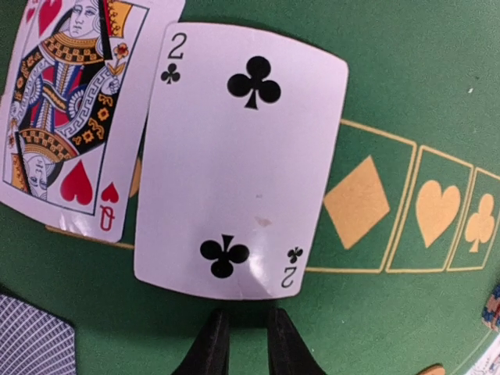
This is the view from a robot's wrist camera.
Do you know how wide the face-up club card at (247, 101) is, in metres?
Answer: Looks like 0.058 m.
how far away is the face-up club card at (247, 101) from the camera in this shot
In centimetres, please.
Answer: I'd estimate 7.4 cm.
